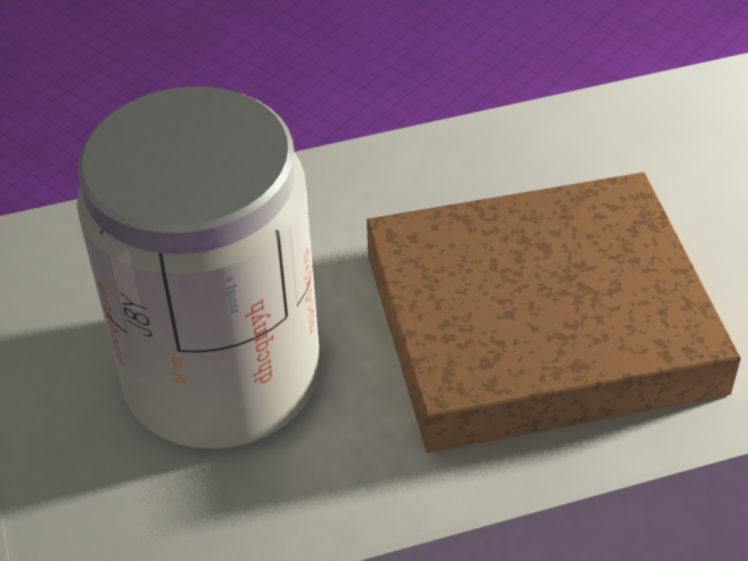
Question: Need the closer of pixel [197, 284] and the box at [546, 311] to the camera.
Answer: Looks like pixel [197, 284].

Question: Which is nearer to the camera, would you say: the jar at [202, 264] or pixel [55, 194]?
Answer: The jar at [202, 264], it seems.

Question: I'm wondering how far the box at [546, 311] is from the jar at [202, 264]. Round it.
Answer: It's about 0.17 m.

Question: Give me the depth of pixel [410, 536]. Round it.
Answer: It's about 0.56 m away.

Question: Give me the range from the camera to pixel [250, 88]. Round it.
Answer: Looks like 1.52 m.

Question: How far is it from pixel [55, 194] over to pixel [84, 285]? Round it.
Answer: I'd say 0.77 m.

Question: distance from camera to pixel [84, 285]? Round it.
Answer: Pixel [84, 285] sits about 0.66 m away.

